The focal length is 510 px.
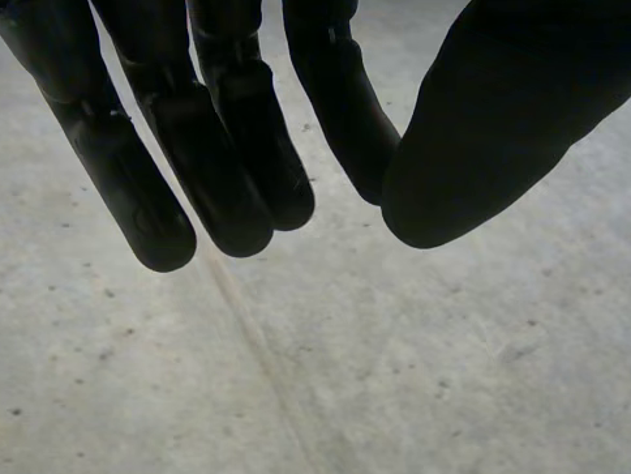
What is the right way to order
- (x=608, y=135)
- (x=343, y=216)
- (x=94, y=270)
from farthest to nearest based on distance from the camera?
(x=608, y=135)
(x=343, y=216)
(x=94, y=270)

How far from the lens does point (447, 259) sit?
0.775 metres

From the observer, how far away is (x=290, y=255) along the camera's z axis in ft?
2.385

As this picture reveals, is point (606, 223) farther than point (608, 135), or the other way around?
point (608, 135)

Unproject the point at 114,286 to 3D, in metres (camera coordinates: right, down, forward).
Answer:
(-0.257, 0.063, 0.642)

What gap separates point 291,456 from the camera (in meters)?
0.543

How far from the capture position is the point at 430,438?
0.585 meters

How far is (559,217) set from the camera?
2.904ft

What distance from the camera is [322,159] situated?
87.5 cm

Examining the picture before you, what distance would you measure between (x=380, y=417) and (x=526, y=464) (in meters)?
0.177

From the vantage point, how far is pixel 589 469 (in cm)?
59.3

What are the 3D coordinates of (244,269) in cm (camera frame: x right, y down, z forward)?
(-9.7, 4.5, 69.6)

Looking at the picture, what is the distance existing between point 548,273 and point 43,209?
0.748 metres

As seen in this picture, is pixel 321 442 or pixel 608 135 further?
pixel 608 135

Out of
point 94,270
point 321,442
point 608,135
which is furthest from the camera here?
point 608,135

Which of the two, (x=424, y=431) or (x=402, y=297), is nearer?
(x=424, y=431)

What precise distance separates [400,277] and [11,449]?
1.696 feet

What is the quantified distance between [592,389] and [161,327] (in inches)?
22.11

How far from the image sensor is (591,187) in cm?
95.6

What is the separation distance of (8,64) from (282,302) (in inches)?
26.59

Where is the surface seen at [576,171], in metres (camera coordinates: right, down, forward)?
(0.491, -0.122, 0.979)

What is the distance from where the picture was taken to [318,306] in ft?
2.224

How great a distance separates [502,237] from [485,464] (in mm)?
377
